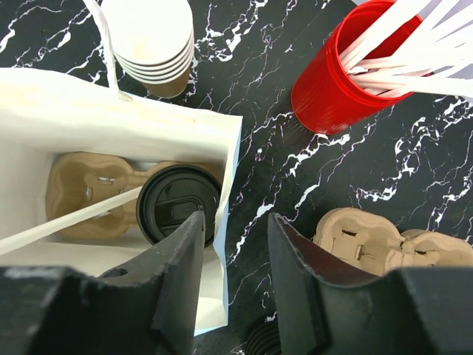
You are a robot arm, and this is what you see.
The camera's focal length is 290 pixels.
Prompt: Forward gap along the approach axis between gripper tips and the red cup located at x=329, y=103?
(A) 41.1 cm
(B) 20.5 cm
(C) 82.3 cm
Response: B

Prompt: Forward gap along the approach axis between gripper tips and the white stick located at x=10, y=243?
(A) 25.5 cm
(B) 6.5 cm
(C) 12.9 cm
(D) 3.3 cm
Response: D

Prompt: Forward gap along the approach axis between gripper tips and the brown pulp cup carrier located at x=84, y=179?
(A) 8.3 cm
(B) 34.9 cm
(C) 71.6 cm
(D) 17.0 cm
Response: D

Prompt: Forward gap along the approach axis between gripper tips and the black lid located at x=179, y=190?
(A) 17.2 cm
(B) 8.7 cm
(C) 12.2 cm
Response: B

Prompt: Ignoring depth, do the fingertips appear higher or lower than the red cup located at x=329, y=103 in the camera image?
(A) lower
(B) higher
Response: A

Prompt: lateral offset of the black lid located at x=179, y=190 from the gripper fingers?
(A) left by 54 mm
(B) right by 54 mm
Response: A

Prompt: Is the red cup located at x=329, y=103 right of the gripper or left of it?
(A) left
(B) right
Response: B

